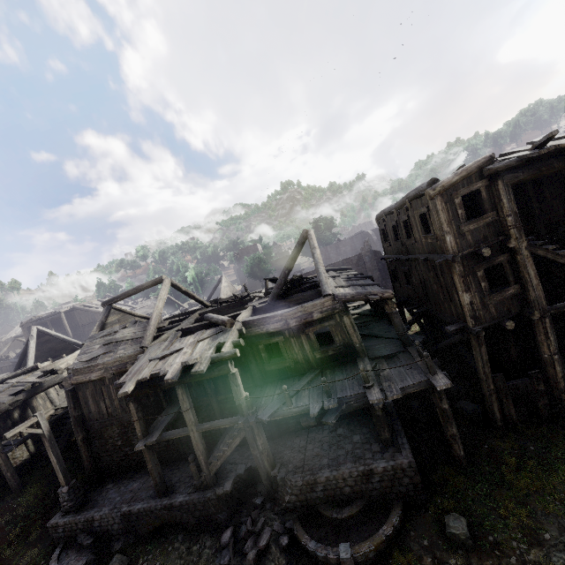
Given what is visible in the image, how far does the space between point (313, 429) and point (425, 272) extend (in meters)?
9.00

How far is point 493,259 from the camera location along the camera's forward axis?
10430 mm

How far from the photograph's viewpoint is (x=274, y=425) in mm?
13070

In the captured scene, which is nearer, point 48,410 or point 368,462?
point 368,462

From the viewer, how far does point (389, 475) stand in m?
9.46

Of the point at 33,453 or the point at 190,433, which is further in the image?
the point at 33,453

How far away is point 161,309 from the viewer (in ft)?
51.4

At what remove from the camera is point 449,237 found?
10539 mm

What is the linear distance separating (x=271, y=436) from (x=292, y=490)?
3.26m

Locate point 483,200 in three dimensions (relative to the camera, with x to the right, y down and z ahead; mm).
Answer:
(7365, -2995, 10359)

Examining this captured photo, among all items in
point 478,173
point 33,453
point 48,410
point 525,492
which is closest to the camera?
point 525,492

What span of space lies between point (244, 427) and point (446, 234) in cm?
1062

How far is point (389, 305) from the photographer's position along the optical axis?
1219 centimetres

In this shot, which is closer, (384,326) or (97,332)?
(384,326)

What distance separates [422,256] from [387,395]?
6.65m

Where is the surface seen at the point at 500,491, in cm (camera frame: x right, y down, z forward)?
(699, 671, 908)

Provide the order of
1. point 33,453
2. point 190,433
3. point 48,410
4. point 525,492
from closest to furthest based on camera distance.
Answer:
point 525,492, point 190,433, point 33,453, point 48,410

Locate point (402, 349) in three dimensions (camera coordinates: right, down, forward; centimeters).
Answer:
(522, 291, 1233)

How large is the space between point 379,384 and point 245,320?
618cm

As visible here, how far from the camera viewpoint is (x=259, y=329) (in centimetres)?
1278

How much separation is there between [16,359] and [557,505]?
5593cm

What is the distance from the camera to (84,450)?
14.4 meters

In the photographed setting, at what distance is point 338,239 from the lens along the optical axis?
5222 cm
